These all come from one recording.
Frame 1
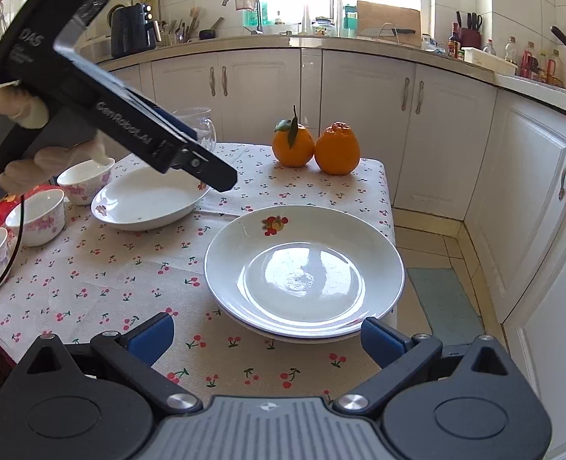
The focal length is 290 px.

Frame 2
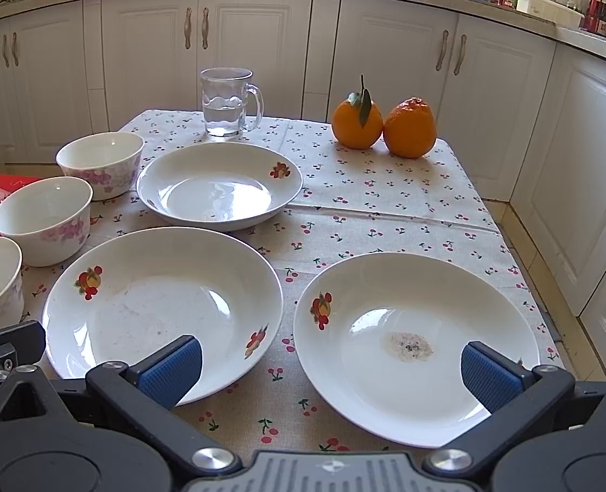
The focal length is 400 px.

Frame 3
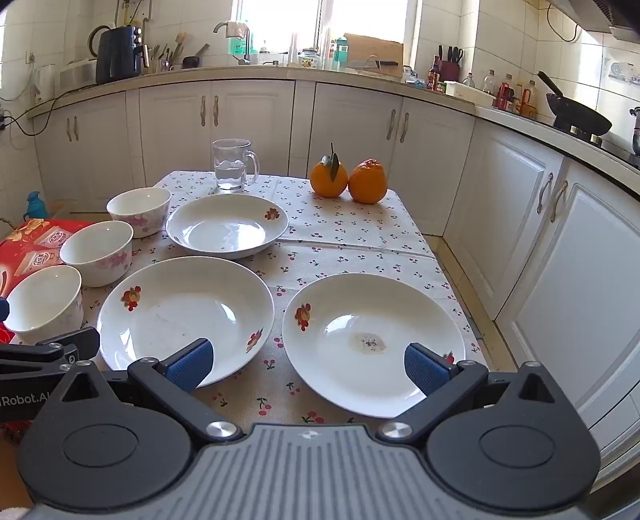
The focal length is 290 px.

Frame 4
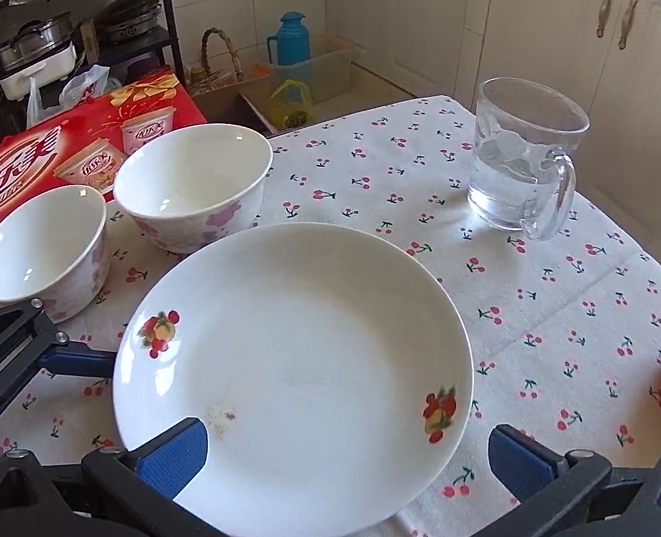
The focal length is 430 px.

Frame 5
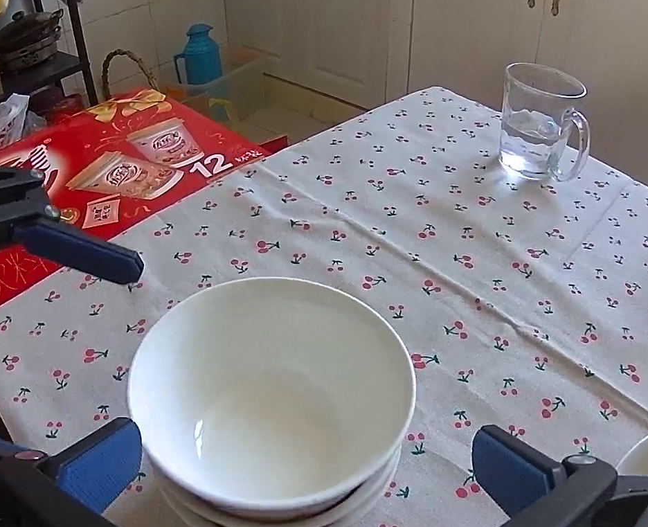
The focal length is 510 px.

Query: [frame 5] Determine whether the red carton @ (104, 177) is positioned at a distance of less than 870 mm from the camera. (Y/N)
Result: Y
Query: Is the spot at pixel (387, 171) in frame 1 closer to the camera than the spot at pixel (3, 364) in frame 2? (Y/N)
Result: N
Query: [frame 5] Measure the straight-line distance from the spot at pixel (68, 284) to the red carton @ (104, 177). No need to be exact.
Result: about 205 mm
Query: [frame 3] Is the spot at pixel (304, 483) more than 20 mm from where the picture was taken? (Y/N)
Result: Y
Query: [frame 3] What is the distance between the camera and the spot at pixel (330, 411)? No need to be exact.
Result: about 232 mm
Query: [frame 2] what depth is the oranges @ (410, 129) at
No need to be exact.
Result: about 564 mm
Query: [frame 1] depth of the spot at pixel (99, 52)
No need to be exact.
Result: about 1256 mm
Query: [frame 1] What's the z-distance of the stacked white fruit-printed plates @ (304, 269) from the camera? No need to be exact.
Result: about 295 mm
